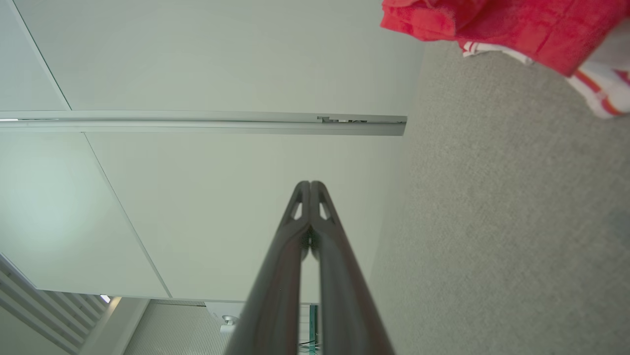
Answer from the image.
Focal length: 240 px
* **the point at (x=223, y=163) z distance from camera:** 786 millimetres.
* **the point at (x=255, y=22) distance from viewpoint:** 560 millimetres.
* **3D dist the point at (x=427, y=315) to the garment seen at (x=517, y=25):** 288 millimetres.
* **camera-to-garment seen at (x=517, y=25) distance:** 104 millimetres.
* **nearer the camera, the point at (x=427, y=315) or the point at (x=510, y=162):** The point at (x=510, y=162).
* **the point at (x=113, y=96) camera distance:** 664 millimetres.
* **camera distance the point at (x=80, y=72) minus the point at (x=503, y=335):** 459 millimetres.
